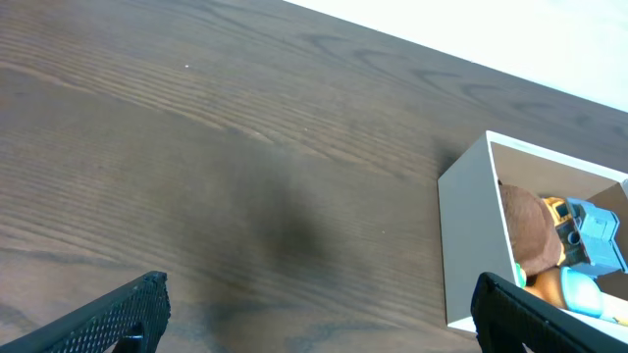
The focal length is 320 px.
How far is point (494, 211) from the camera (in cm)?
29.3
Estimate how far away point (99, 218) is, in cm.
29.9
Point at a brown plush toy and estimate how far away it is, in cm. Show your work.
Location: (535, 240)
Endpoints: (522, 189), (543, 270)
Apparent size = sqrt((543 - 522)**2 + (270 - 189)**2) = 84 px
Physical size ~ 8.1 cm
Depth = focal length * physical size / apparent size = 320 * 8.1 / 84 = 30.9 cm
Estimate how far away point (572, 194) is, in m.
0.397
